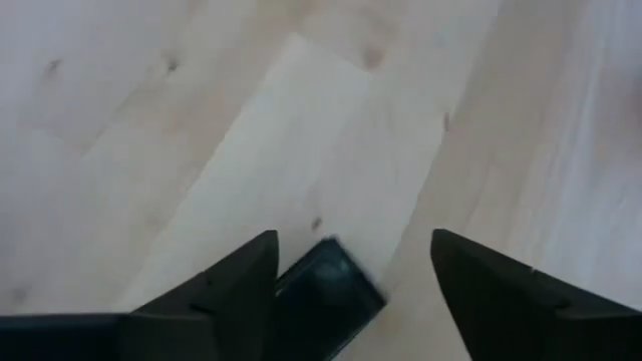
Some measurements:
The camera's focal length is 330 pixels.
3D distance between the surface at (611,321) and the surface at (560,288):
0.02 metres.
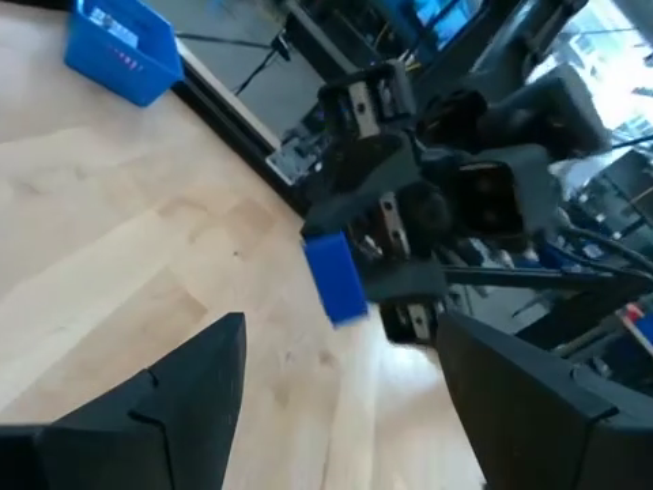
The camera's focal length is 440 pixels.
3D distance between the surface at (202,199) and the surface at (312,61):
0.71 metres.
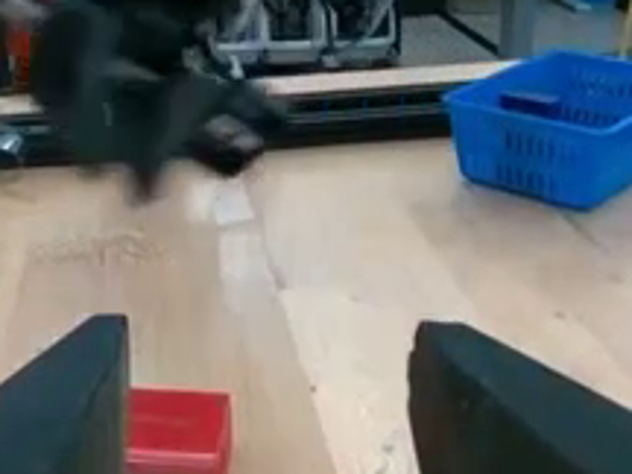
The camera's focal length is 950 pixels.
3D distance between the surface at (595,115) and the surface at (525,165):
0.13 metres.
